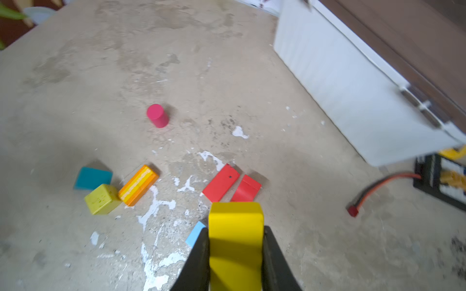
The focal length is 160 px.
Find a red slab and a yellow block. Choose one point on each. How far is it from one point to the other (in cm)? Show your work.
Red slab: pixel (227, 176), depth: about 26.4 cm
Yellow block: pixel (102, 200), depth: about 23.5 cm
Offset in the image plane: about 18.0 cm
Depth offset = 26.4 - 23.5 = 2.9 cm
Total distance = sqrt(offset in the image plane^2 + depth offset^2) = sqrt(18.0^2 + 2.9^2) = 18.2 cm
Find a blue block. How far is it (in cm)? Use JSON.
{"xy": [91, 177], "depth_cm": 25.6}
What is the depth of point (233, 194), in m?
0.269
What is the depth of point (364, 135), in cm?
26.1
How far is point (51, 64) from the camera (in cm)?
36.0
